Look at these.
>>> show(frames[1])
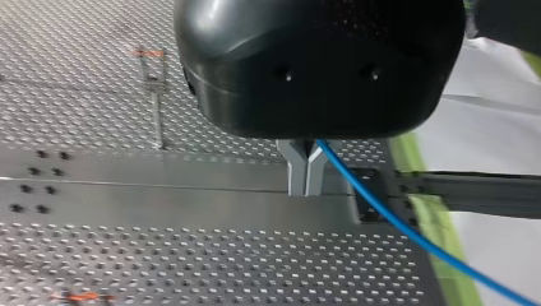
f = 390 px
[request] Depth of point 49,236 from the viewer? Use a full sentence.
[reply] In camera coordinates, point 49,236 has a depth of 47.2 cm.
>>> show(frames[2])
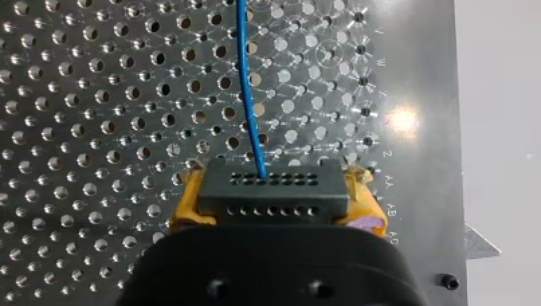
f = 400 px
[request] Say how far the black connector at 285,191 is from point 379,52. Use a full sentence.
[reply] Going straight from the black connector at 285,191 to point 379,52 covers 18.6 cm.
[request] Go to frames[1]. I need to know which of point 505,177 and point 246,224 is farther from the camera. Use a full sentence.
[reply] Comparing point 505,177 with point 246,224, the object at greater depth is point 505,177.
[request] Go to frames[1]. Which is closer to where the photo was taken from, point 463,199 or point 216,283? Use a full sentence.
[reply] For point 463,199 versus point 216,283, closer to the camera is point 216,283.
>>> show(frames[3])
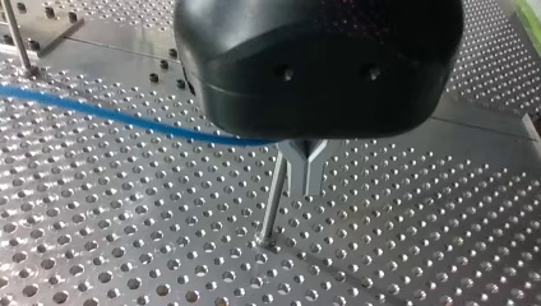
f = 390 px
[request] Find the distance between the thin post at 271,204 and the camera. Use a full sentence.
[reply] From the viewpoint of this photo, the thin post at 271,204 is 27.4 cm away.
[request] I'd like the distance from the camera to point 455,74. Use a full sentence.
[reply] The camera is separated from point 455,74 by 54.2 cm.
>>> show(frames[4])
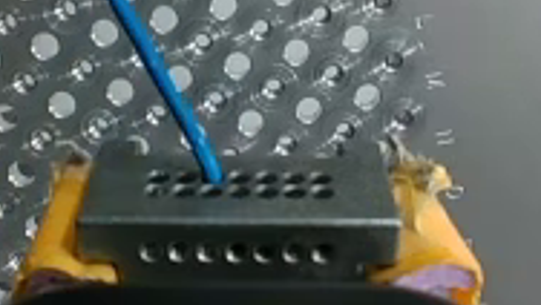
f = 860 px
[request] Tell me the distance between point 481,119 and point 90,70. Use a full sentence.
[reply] Point 90,70 lies at a distance from point 481,119 of about 13.0 cm.
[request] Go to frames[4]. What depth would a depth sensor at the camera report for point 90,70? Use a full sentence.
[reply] From the look of it, point 90,70 is 28.0 cm from the camera.
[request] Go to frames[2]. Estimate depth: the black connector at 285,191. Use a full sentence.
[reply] From where the picture was taken, the black connector at 285,191 is about 11.2 cm away.
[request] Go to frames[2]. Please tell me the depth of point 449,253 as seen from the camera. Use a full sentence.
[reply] The z-distance from the camera to point 449,253 is 28.3 cm.
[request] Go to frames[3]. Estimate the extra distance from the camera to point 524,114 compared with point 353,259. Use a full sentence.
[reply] Subtracting the depth of point 353,259 from that of point 524,114 gives 19.2 cm.
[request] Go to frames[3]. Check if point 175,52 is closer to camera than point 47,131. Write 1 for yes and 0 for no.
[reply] 0
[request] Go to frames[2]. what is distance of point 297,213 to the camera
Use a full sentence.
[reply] Point 297,213 lies at roughly 11.3 cm from the camera.
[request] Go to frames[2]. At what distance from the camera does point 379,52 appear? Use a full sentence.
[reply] Point 379,52 sits 26.7 cm from the camera.
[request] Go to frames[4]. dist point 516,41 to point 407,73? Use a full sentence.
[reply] The actual distance between point 516,41 and point 407,73 is close to 3.6 cm.
